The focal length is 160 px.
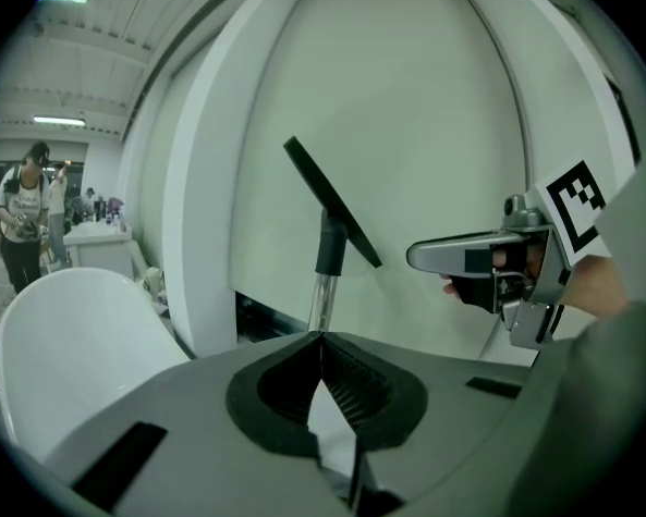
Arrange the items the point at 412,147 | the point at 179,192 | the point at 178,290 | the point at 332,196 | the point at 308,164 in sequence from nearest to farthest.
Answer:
the point at 308,164
the point at 332,196
the point at 412,147
the point at 179,192
the point at 178,290

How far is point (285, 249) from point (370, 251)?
0.787 ft

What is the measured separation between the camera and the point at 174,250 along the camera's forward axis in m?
0.40

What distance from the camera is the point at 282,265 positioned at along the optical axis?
0.45 m

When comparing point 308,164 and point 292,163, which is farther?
point 292,163

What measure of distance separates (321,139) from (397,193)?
0.23 meters

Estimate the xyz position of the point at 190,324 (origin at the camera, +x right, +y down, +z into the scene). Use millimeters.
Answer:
(-434, 223, 432)

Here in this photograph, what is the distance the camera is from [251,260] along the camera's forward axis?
49.5 centimetres

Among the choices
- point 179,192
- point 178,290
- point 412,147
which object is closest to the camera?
point 412,147

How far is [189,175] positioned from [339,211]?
1.435 ft

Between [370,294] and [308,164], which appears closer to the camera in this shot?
[308,164]

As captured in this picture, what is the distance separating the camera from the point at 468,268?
0.10 m

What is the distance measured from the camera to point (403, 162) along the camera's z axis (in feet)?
0.96

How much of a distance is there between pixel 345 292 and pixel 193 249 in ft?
1.48

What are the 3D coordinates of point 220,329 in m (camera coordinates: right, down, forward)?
(-0.393, 0.278, 0.548)

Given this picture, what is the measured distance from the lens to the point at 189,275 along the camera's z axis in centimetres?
41.3

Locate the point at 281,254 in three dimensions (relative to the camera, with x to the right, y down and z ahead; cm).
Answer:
(-11.4, -1.2, 44.3)

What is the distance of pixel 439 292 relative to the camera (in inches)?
11.73

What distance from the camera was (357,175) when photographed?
13.21 inches

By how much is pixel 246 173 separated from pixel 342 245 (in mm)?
442

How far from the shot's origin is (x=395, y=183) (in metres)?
0.31

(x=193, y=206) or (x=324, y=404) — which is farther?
(x=324, y=404)

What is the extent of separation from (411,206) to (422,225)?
45 millimetres
